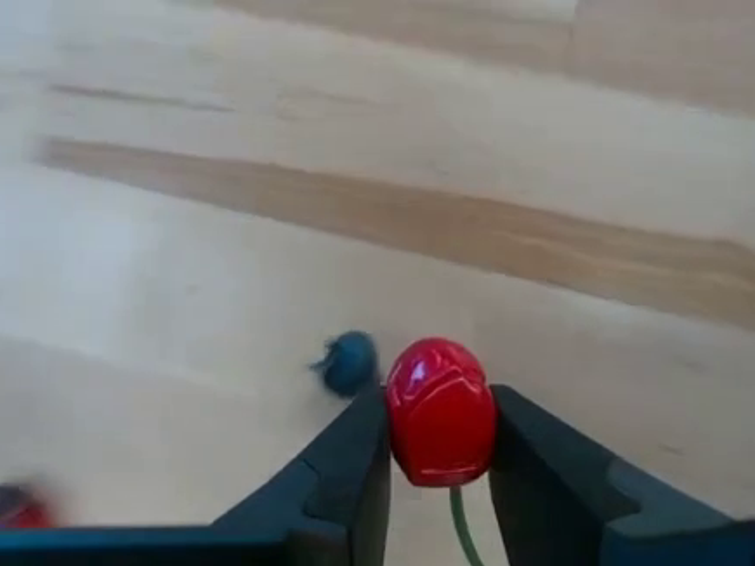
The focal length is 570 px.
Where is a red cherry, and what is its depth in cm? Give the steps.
Pixel: (436, 393)
Endpoints: (440, 339), (440, 485)
Apparent size = 485 - 339 = 146 px
Actual size: about 2.5 cm
Depth = focal length * actual size / apparent size = 570 * 2.5 / 146 = 9.8 cm
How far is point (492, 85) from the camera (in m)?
0.12
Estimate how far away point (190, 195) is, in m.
0.13
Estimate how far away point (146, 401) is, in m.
0.14
